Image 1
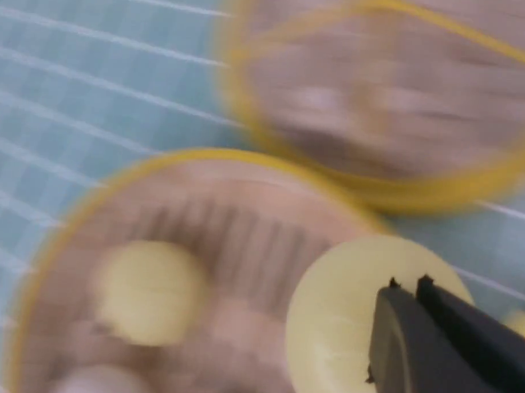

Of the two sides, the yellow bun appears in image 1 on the left.
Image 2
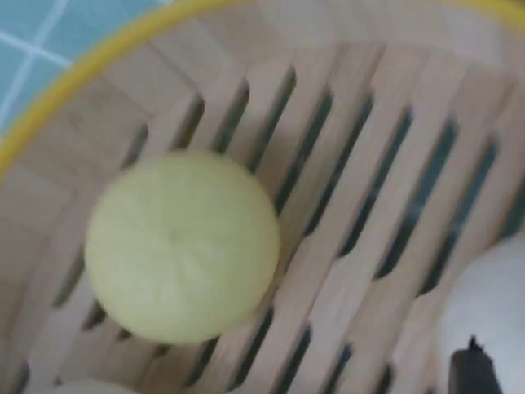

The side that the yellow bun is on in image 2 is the left.
